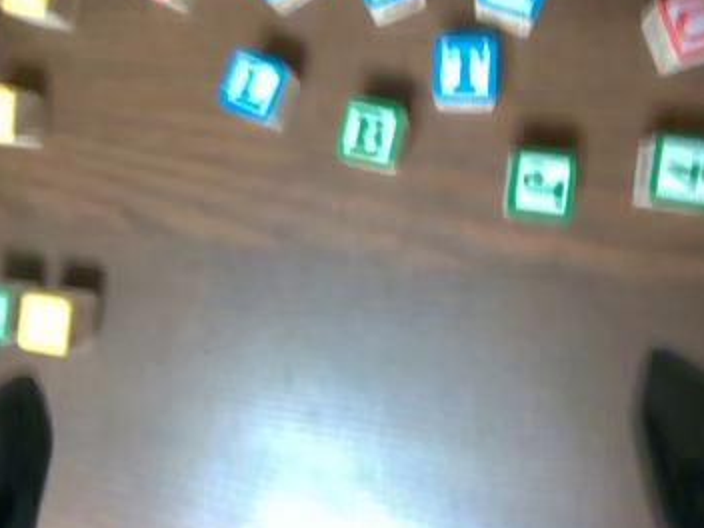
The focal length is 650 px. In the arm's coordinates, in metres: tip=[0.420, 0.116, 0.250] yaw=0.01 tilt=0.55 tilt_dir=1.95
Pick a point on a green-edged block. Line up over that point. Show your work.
Green-edged block: at (543, 169)
Spot straight below the gripper: (434, 279)
Offset right in the image: about 0.054 m
Offset up in the image: about 0.055 m
Image right, in the arm's axes = (cos(yaw), sin(yaw)) = (cos(0.01), sin(0.01)) = (1.000, 0.010)
Image up, in the arm's axes = (-sin(yaw), cos(yaw)) = (-0.010, 1.000)
Move = offset right * image right + offset up * image up = 0.054 * (1.000, 0.010) + 0.055 * (-0.010, 1.000) = (0.053, 0.056) m
Target = tip + move = (0.420, 0.116) + (0.053, 0.056) = (0.473, 0.172) m
Length of the move = sqrt(0.053^2 + 0.056^2) = 0.077 m
Lined up before moving (within 0.02 m)? 0.077 >= 0.02, so no
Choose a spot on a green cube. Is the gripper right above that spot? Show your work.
Green cube: at (375, 127)
Spot straight below the gripper: (434, 279)
Offset right in the image: about -0.027 m
Offset up in the image: about 0.078 m
Image right, in the arm's axes = (cos(yaw), sin(yaw)) = (cos(0.01), sin(0.01)) = (1.000, 0.010)
Image up, in the arm's axes = (-sin(yaw), cos(yaw)) = (-0.010, 1.000)
Move = offset right * image right + offset up * image up = -0.027 * (1.000, 0.010) + 0.078 * (-0.010, 1.000) = (-0.028, 0.078) m
Target = tip + move = (0.420, 0.116) + (-0.028, 0.078) = (0.392, 0.194) m
Length of the move = sqrt((-0.028)^2 + 0.078^2) = 0.083 m
Lined up (within 0.02 m)? 0.083 >= 0.02, so no
